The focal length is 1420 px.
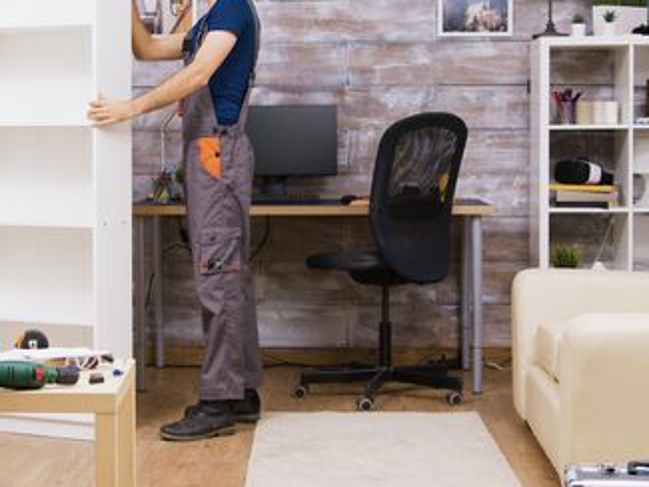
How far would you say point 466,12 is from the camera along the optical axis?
6.44 meters

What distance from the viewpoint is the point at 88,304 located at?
5.22 m

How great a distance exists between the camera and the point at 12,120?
516 centimetres

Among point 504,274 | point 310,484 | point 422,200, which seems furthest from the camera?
point 504,274

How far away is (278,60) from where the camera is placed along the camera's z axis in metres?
6.46

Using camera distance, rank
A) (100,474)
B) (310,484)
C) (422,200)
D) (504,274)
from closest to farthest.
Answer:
(100,474)
(310,484)
(422,200)
(504,274)

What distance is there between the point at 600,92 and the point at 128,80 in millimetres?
2349

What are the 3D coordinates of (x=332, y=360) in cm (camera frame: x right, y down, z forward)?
(4, 53, 655)

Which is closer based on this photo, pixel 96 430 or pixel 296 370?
pixel 96 430

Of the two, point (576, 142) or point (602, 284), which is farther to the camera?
point (576, 142)

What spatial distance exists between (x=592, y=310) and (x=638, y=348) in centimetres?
104

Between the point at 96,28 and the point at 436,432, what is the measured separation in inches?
72.2

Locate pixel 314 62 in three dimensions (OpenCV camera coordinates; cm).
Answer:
(-5, -82, 646)

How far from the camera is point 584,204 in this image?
20.4 ft

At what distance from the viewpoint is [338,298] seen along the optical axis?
6573mm

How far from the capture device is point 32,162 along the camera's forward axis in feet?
17.2

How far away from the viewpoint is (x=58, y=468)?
447cm

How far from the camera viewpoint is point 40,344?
3743 millimetres

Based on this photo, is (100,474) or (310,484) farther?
(310,484)

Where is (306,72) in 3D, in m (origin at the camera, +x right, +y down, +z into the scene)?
(-0.08, -0.78, 6.46)

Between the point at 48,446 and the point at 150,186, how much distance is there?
1.98 m

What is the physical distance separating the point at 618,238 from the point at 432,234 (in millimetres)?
1199

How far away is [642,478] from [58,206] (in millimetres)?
2924
